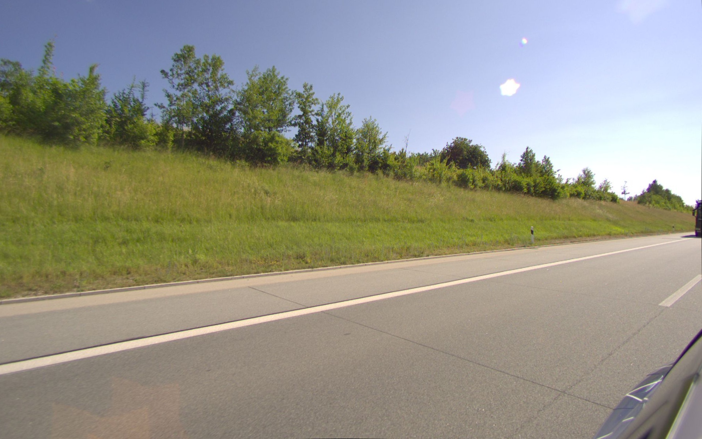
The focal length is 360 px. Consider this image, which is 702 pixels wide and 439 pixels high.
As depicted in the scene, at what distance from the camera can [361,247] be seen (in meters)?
14.2

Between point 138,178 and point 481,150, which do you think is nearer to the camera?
point 138,178

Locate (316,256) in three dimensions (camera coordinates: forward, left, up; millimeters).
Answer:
(12417, 1038, -1375)

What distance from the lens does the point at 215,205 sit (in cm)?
1362

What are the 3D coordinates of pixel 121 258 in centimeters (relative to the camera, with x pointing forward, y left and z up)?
(933, 578, -106)

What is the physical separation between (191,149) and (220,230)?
8734 mm

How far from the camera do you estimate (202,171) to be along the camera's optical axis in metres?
17.0

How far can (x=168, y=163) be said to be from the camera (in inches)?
656

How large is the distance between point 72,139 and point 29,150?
2.26 meters

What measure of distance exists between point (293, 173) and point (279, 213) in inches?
236

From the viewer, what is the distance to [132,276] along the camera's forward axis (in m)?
8.85

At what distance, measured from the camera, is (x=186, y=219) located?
12.4m

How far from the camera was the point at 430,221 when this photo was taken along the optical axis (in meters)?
20.5

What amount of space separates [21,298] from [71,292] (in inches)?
30.5

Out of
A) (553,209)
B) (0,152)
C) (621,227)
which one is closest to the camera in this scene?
(0,152)

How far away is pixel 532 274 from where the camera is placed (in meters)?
9.76

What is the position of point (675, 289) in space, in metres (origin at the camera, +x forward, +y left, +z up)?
(7.87, -7.14, -1.54)

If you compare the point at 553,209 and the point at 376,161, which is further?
the point at 553,209

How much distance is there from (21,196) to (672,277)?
17924 millimetres

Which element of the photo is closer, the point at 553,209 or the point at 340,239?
the point at 340,239

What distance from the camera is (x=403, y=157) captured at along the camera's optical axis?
3225 cm

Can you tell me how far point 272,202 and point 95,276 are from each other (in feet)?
24.9

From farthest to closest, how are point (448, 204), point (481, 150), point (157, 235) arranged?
point (481, 150)
point (448, 204)
point (157, 235)
